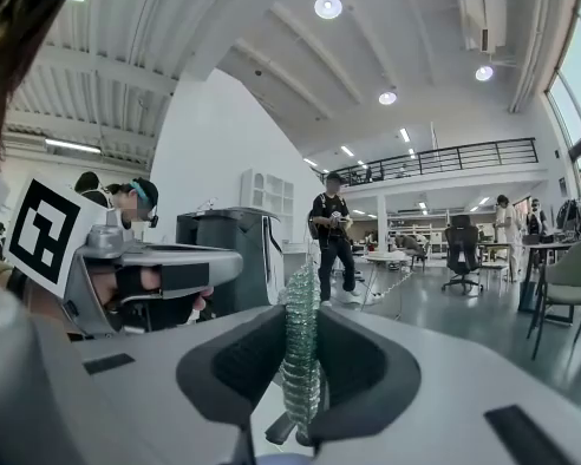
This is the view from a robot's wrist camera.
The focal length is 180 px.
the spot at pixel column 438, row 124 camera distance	3.8 meters.
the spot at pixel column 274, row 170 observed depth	3.1 meters.
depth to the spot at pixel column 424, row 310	1.6 meters.
